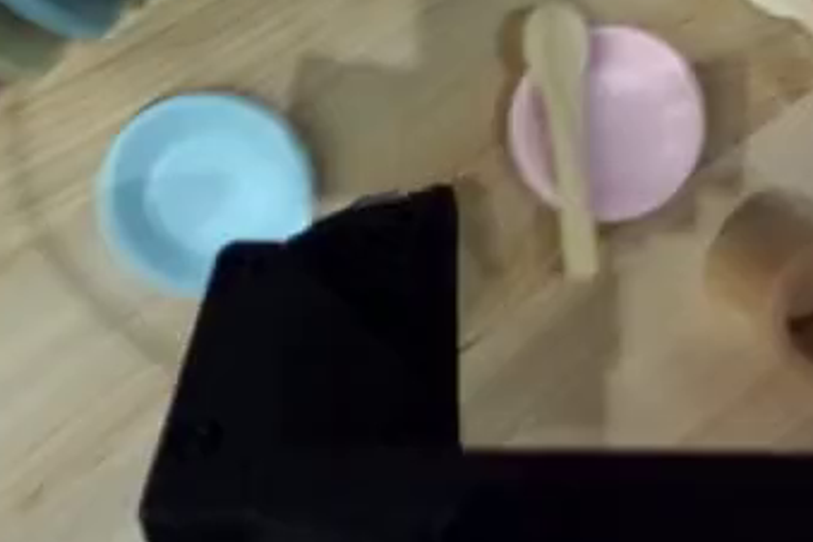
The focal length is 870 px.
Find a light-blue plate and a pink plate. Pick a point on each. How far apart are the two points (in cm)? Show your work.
Light-blue plate: at (207, 181), depth ≈ 34.0 cm
Pink plate: at (643, 87), depth ≈ 35.5 cm
Offset in the image plane ≈ 17.7 cm
Depth offset = 35.5 − 34.0 = 1.5 cm
Distance = √(offset in the image plane² + depth offset²) = √(17.7² + 1.5²) = 17.8 cm
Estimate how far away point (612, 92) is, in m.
0.354
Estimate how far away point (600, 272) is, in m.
0.368
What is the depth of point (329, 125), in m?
0.348
